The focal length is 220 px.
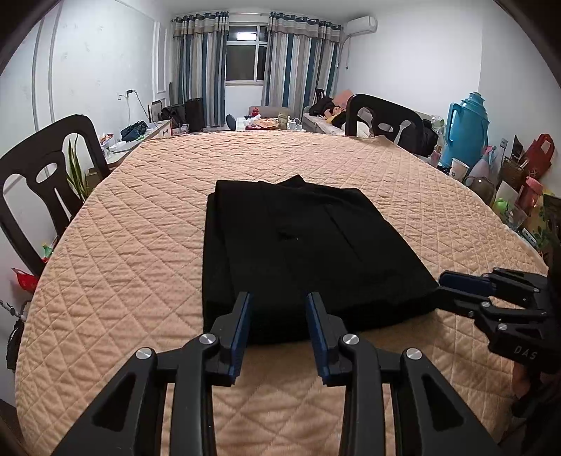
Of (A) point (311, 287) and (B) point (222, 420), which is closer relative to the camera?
(B) point (222, 420)

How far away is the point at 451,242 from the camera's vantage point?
0.819 ft

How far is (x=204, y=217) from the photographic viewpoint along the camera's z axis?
0.247m

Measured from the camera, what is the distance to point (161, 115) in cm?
260.2

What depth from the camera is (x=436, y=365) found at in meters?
0.121

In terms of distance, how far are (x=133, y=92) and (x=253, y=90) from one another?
2.377 metres

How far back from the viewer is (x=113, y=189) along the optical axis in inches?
11.41

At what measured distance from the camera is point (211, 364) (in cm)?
6.7

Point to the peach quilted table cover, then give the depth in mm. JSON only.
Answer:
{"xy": [140, 246], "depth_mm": 202}

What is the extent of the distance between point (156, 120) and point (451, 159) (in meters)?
3.491

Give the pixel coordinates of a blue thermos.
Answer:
(466, 130)

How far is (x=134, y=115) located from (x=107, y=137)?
3.193 feet

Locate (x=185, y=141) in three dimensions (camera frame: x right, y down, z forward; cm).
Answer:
(-24.3, -26.2, 49.0)

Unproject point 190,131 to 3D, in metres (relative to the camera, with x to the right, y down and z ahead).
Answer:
(-1.511, -1.899, 3.179)

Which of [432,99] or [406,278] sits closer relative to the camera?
[406,278]

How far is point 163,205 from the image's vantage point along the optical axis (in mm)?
262

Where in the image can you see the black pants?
(302,253)

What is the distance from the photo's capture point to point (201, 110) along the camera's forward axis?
3138 millimetres

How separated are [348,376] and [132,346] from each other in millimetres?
152

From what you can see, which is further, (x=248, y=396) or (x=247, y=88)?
(x=247, y=88)
